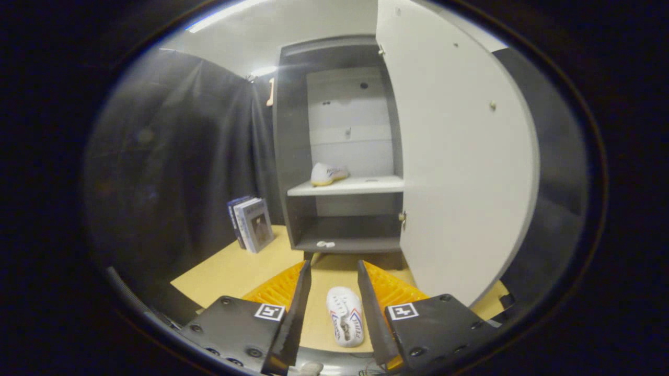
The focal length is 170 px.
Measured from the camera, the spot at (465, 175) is 16.8cm away.
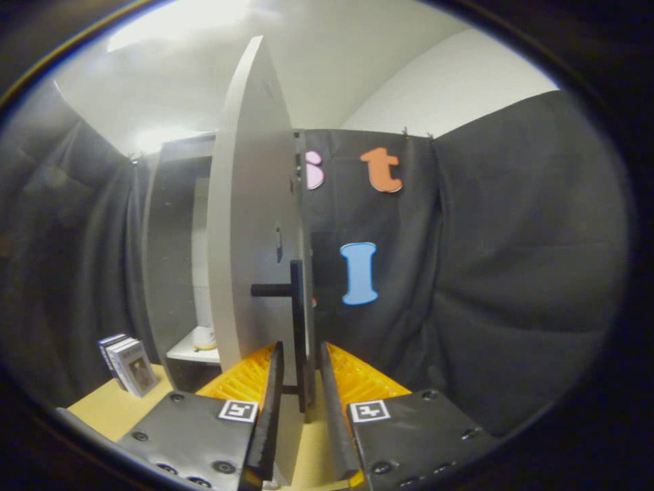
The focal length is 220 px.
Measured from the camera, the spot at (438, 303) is 80.5cm away.
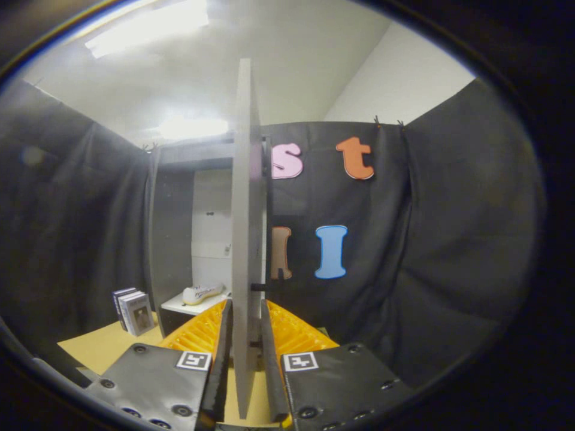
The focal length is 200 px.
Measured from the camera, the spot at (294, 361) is 6.0cm away.
